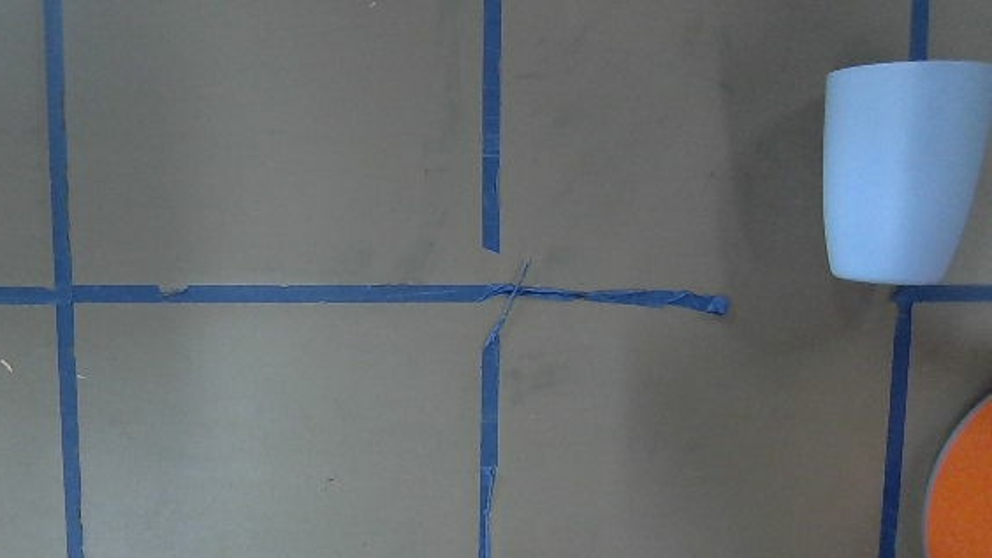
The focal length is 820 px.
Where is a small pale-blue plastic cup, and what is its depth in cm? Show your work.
Position in the image: (908, 124)
Edge pixels: (907, 62), (907, 282)
Span in pixels = 282 - 62 = 220 px
Actual span: about 10.6 cm
Depth = focal length * actual span / span in pixels = 820 * 10.6 / 220 = 39.5 cm
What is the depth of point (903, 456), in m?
0.480
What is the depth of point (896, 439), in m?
0.479
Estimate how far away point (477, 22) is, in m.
0.450
